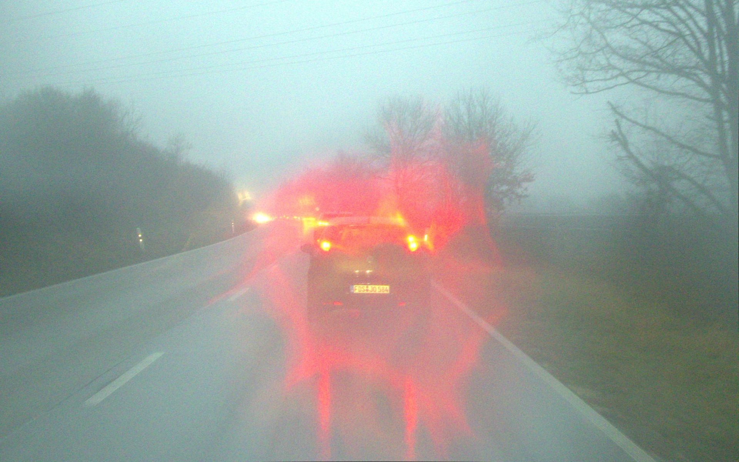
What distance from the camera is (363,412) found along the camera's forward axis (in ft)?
54.4

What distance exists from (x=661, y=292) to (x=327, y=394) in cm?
1294

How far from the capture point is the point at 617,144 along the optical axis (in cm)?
3530

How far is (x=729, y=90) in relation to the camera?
3395cm

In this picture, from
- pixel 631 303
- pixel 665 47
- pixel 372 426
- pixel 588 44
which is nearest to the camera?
pixel 372 426

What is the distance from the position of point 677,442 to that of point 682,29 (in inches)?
1068

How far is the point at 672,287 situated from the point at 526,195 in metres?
38.8

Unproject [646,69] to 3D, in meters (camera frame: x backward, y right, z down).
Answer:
(-33.62, 7.13, -3.97)

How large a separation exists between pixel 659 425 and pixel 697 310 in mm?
15359

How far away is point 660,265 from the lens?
1203 inches

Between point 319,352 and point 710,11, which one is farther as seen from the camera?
point 710,11

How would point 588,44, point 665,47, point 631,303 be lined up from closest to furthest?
point 631,303 → point 588,44 → point 665,47

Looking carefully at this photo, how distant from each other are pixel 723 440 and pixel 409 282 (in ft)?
25.9

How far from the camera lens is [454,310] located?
656 inches

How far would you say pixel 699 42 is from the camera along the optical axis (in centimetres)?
3397

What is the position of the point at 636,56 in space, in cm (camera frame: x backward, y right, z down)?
(-3348, 683, -428)

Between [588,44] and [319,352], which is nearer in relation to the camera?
[319,352]

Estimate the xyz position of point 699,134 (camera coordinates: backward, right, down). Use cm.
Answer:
(-3527, 891, -243)

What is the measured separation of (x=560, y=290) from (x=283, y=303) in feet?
25.4

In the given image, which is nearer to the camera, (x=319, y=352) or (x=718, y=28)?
(x=319, y=352)

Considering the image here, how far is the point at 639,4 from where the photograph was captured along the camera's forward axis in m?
34.5

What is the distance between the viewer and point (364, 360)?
16.6 meters

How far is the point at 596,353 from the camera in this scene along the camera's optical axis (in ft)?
47.0
